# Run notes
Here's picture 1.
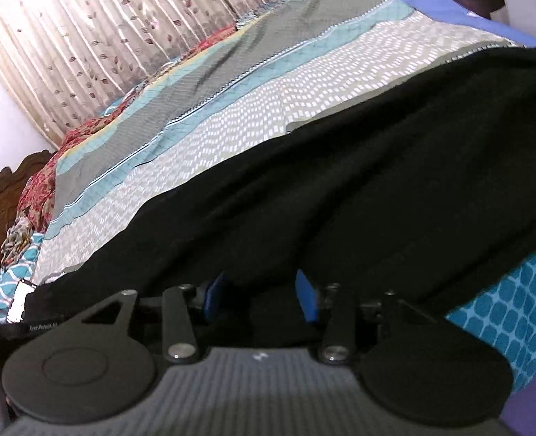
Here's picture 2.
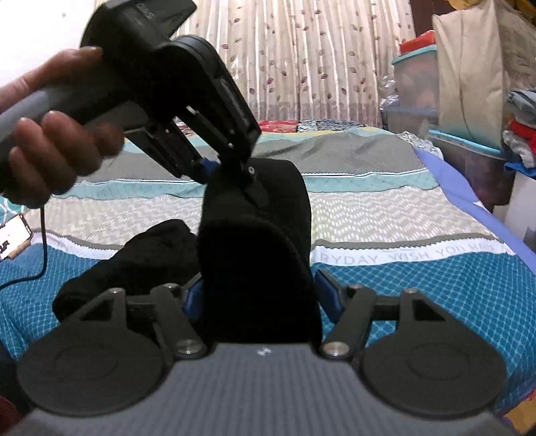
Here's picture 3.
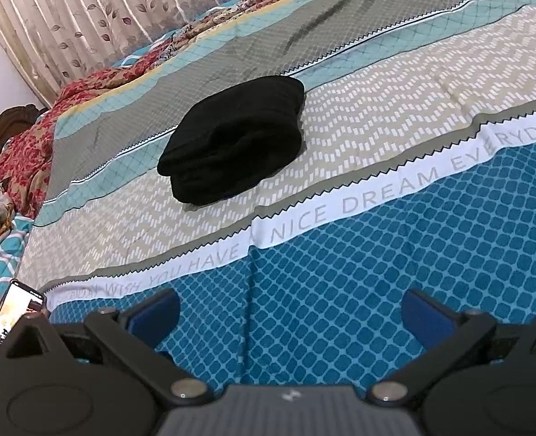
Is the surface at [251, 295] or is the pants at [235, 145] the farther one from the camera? pants at [235, 145]
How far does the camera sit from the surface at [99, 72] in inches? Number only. 46.6
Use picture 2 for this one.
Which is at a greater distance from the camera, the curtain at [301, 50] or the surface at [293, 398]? curtain at [301, 50]
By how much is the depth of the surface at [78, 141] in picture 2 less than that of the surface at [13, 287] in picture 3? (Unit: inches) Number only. 14.3
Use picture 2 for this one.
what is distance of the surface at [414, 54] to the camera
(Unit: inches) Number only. 32.4
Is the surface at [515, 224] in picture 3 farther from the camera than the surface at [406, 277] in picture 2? no
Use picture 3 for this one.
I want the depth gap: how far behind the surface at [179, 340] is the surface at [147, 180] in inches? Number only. 12.5
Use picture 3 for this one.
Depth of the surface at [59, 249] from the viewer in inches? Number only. 25.0
